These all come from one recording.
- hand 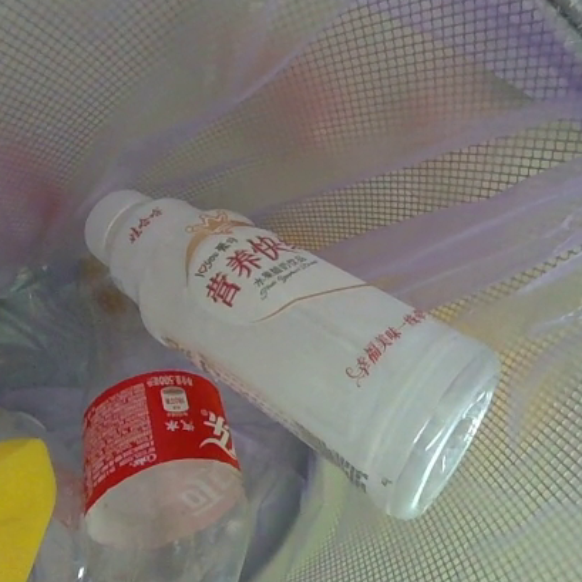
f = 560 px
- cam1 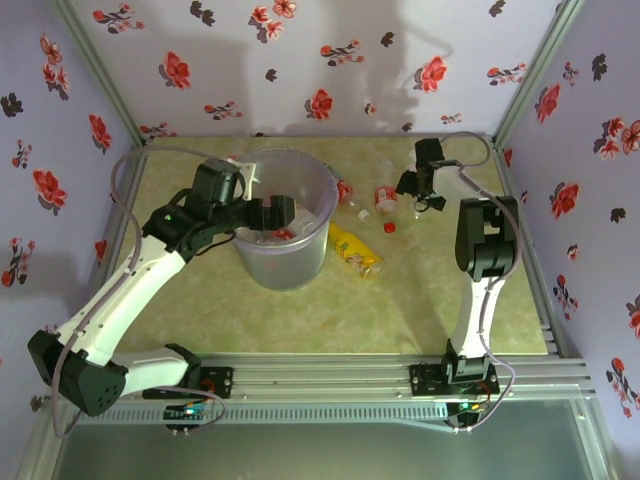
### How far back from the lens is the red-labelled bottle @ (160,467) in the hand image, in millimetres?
Roughly 207 mm.

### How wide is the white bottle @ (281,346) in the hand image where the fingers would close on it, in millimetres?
Roughly 60 mm.

